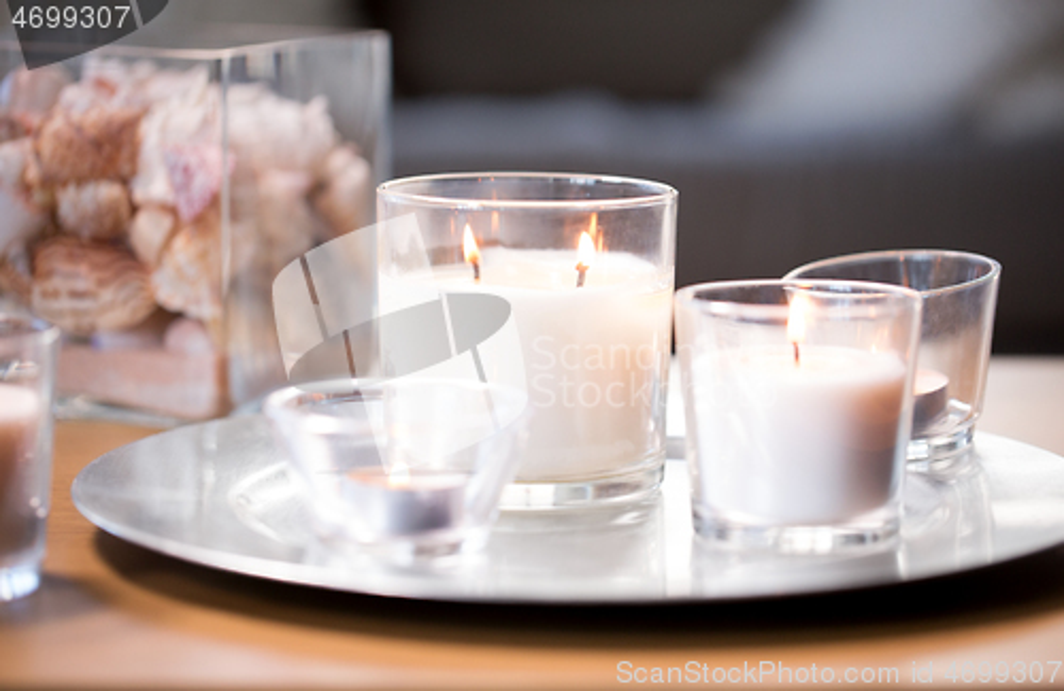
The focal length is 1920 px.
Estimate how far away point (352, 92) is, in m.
0.922
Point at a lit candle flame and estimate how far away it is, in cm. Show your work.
Location: (796, 322)
Opposite edges: (794, 362), (801, 294)
Apparent span = √((801 − 794)² + (362 − 294)²) = 68 px
Real span ≈ 2.1 cm
Distance from the camera = focal length × real span ÷ apparent span = 1920 × 2.1 ÷ 68 = 59.3 cm
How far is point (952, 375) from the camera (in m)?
0.701
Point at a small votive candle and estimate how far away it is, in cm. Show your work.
Location: (796, 409)
Opposite edges: (796, 283), (796, 549)
Apparent span = 549 − 283 = 266 px
Real span ≈ 8.0 cm
Distance from the camera = focal length × real span ÷ apparent span = 1920 × 8.0 ÷ 266 = 57.7 cm
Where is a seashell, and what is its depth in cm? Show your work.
Location: (90, 285)
Opposite edges: (35, 271), (154, 305)
Apparent span = √((154 − 35)² + (305 − 271)²) = 124 px
Real span ≈ 5.3 cm
Distance from the camera = focal length × real span ÷ apparent span = 1920 × 5.3 ÷ 124 = 82.1 cm
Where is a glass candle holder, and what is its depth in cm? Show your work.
Location: (552, 313)
Opposite edges: (475, 177), (654, 487)
Apparent span = √((654 − 475)² + (487 − 177)²) = 358 px
Real span ≈ 11.8 cm
Distance from the camera = focal length × real span ÷ apparent span = 1920 × 11.8 ÷ 358 = 63.3 cm
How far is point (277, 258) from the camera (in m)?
0.861
